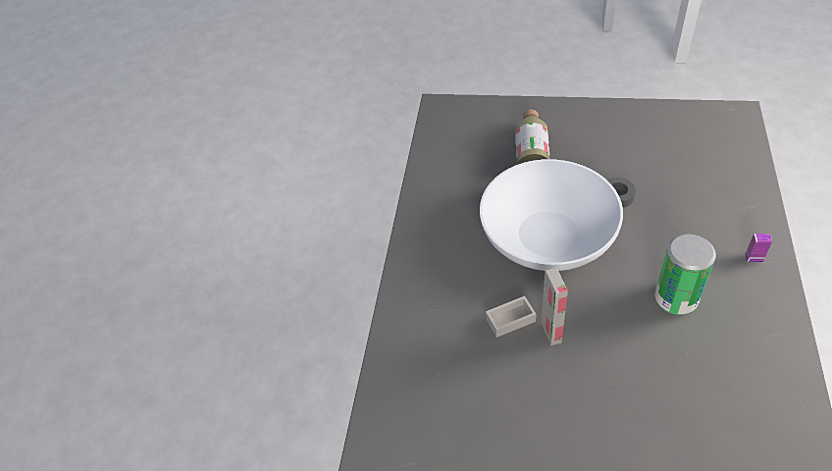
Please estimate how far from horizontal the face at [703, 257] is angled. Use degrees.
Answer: 1
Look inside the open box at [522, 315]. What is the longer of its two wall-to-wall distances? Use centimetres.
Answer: 6.0
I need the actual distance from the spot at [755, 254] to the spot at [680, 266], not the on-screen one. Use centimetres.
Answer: 20.4
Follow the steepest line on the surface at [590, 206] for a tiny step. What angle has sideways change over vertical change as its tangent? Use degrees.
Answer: 54
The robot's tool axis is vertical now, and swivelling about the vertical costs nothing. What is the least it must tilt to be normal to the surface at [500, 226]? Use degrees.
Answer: 34
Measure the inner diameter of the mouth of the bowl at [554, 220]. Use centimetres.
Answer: 22.3
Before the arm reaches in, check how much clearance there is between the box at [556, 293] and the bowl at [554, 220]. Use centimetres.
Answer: 5.9
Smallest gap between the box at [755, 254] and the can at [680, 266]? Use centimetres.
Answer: 10.8
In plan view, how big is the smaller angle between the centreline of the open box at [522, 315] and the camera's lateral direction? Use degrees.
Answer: 22
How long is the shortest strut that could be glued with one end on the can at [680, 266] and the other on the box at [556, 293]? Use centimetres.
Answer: 16.5
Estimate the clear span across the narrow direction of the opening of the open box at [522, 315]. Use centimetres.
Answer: 3.0
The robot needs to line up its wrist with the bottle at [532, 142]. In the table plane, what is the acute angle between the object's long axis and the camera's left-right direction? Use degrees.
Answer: 86
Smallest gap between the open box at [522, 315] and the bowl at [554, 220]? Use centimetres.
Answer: 4.5
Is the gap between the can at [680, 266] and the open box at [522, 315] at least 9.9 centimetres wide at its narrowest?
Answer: yes
